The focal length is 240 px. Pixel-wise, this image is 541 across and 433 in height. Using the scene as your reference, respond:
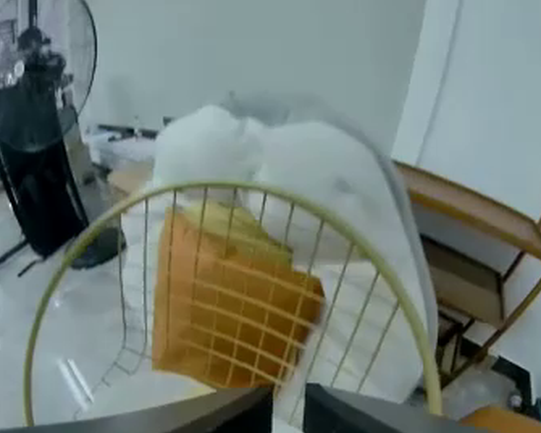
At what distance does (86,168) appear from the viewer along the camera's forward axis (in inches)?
92.02

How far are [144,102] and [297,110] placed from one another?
1956 millimetres

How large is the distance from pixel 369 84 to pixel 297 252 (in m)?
0.788

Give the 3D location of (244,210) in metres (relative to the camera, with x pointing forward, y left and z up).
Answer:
(0.493, 0.052, 0.012)

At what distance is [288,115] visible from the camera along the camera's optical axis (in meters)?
0.392

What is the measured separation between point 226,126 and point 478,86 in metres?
0.714

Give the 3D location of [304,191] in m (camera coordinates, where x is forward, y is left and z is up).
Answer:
(0.325, -0.044, 0.034)

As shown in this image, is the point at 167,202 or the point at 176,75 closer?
the point at 167,202

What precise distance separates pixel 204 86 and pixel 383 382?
162.3 centimetres

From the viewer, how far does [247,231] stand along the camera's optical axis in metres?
0.501

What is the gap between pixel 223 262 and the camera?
47.2 cm

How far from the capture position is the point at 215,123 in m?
0.448

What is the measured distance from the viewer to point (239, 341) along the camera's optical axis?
0.469m

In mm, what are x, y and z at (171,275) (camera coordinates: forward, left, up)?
(504, 215, -122)

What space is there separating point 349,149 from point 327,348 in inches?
15.03

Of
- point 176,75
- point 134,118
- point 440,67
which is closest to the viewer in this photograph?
point 440,67

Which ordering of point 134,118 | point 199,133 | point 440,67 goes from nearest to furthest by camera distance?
1. point 199,133
2. point 440,67
3. point 134,118

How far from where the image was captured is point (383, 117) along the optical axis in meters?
0.884

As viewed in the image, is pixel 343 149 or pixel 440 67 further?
pixel 440 67

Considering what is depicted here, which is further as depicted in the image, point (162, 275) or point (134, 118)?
point (134, 118)

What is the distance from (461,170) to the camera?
65.4cm

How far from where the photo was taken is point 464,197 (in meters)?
0.555

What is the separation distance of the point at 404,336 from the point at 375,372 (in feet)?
0.317
